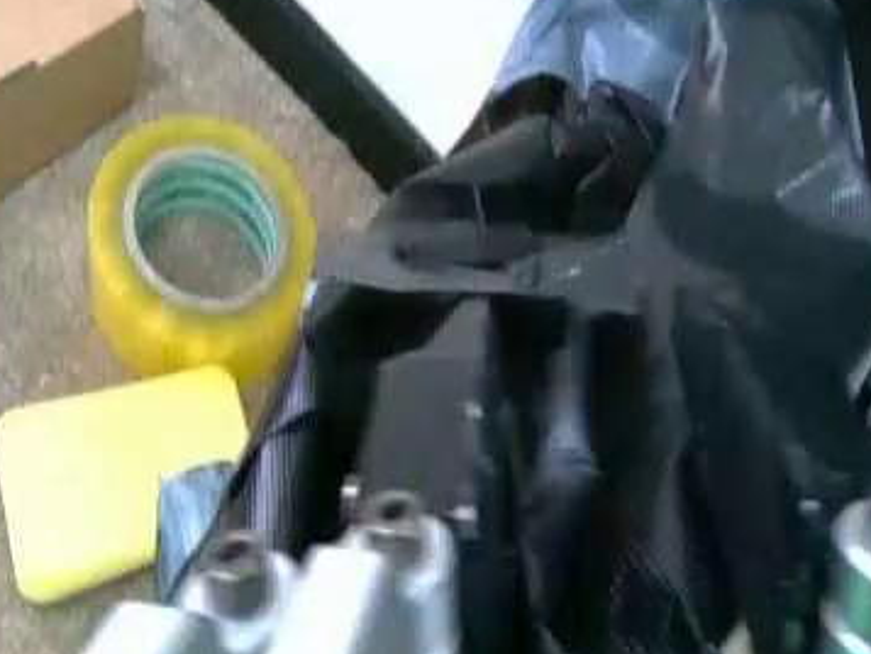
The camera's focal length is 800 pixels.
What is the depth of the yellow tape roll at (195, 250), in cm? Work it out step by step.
Actual span ~ 11.8 cm
Opposite edges: (89, 250), (313, 250)
Span in pixels = 313 - 89 = 224 px
Distance = focal length * actual span / span in pixels = 800 * 11.8 / 224 = 42.1 cm
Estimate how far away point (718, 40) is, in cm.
18.3
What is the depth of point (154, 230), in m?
0.467
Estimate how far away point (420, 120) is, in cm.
52.2
